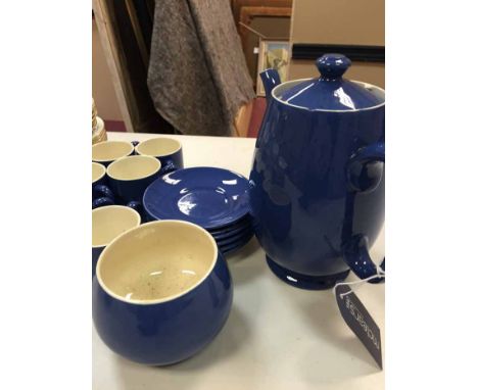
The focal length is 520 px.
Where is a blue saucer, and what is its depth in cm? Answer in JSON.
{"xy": [198, 197], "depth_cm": 60.8}
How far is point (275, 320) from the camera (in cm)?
48.5
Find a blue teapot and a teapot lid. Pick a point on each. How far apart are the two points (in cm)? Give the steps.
Blue teapot: at (321, 177), depth ~ 43.8 cm
Teapot lid: at (331, 89), depth ~ 44.4 cm
Difference in the image plane ~ 7.6 cm
Depth difference = 44.4 - 43.8 = 0.6 cm
Total distance = sqrt(difference in the image plane**2 + depth difference**2) = sqrt(7.6**2 + 0.6**2) = 7.6 cm
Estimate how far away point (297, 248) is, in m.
0.470
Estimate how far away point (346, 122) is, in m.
0.423
